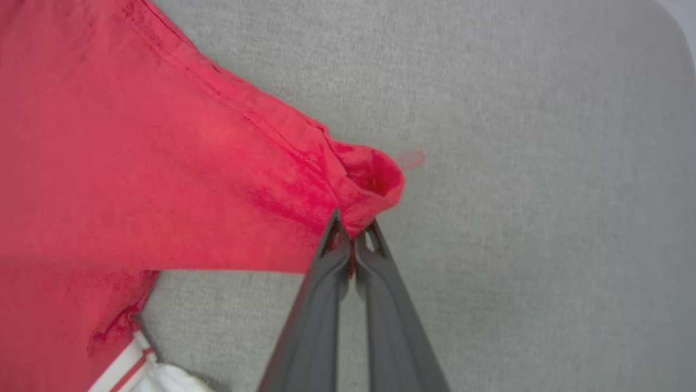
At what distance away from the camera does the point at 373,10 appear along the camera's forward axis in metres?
0.201

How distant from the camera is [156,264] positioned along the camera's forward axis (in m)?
0.165

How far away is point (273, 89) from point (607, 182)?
24.1cm

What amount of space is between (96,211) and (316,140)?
0.458 feet

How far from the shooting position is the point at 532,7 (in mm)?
216

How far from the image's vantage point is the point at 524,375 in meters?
0.174

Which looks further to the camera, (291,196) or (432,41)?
(432,41)

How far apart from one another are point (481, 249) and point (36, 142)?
29.0 centimetres

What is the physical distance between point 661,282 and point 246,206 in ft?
0.969

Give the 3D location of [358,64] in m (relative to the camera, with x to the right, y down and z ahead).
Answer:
(0.007, -0.089, 0.191)

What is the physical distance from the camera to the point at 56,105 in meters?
0.172

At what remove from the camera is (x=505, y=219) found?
18.4 cm

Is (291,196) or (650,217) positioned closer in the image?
(291,196)

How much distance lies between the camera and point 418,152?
0.184 metres

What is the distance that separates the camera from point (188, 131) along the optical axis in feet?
0.570

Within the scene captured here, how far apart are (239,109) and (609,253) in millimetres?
266

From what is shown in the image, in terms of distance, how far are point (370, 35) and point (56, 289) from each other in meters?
0.257

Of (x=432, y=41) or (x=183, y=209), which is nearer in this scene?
(x=183, y=209)

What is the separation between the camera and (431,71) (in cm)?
19.5

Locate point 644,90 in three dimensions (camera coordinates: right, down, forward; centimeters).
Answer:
(23.7, -8.4, 21.4)

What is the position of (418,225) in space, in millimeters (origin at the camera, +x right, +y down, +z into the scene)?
(44, 18, 178)
